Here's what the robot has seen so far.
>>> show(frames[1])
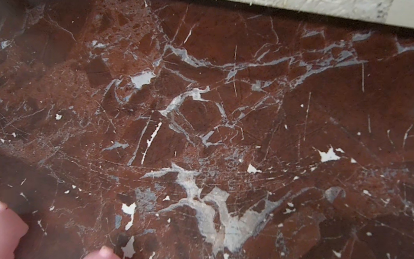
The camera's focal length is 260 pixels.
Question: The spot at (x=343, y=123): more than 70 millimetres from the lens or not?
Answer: Yes

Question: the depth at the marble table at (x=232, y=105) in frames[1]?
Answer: 196 millimetres

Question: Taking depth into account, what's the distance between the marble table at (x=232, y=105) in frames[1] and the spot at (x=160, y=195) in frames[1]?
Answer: 79 millimetres

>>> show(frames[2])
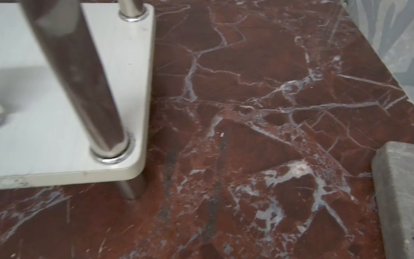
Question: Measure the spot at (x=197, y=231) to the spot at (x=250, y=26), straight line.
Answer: 293 millimetres

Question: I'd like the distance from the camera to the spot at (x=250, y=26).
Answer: 398 millimetres

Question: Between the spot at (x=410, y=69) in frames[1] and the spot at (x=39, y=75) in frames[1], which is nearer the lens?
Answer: The spot at (x=410, y=69) in frames[1]

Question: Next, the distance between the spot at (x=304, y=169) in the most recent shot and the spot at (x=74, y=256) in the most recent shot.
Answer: 215 millimetres

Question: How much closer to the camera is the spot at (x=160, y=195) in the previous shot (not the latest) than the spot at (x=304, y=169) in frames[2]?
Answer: 75 millimetres

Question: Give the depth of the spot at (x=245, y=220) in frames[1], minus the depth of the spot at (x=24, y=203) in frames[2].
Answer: -82 millimetres

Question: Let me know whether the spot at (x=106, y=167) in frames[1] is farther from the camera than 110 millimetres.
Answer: Yes

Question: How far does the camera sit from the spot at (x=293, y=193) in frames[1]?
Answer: 161 millimetres

